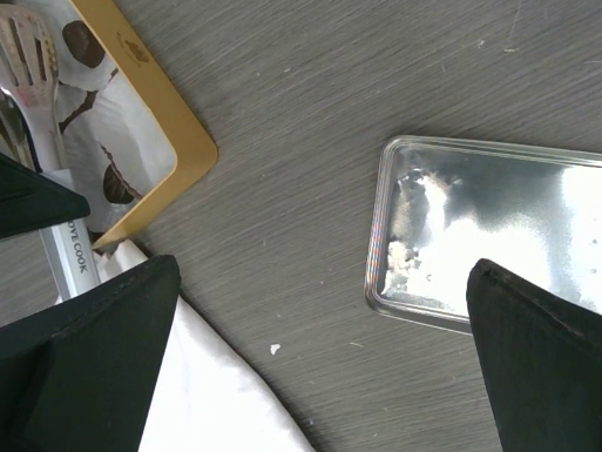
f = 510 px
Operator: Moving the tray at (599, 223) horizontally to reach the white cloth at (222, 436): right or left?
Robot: left
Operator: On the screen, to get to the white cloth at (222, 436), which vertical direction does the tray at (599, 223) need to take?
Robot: down
